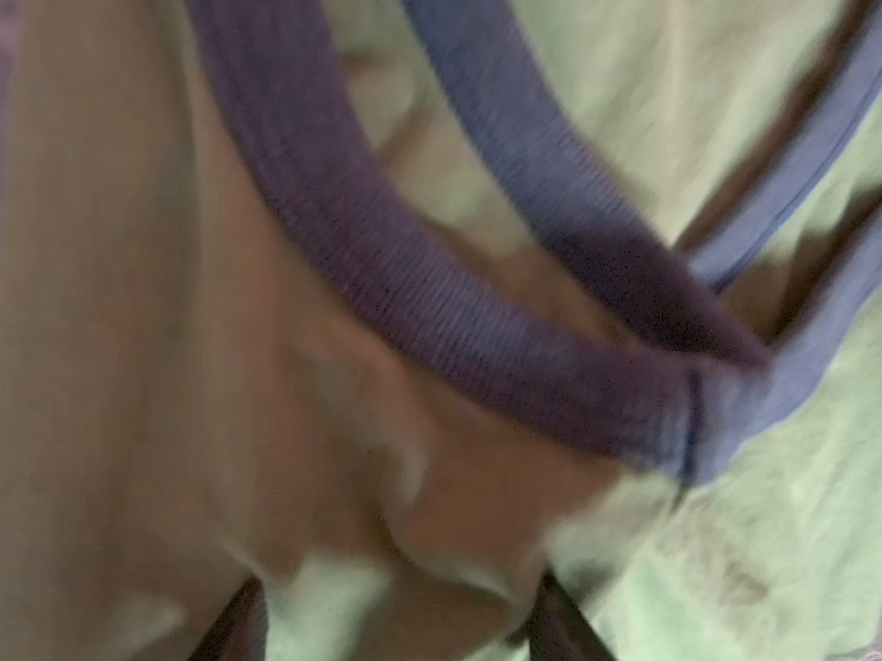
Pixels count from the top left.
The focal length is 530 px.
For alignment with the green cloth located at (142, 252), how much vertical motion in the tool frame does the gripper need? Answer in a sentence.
Seen from the wrist camera, the green cloth located at (142, 252) sits off the gripper axis vertically, at 2.3 inches up.
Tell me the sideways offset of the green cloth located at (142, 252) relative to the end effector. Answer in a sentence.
The TCP must translate sideways to align with the green cloth located at (142, 252), by 1.5 inches left.
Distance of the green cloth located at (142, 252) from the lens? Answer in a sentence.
Seen from the camera, the green cloth located at (142, 252) lies at a depth of 3.2 inches.
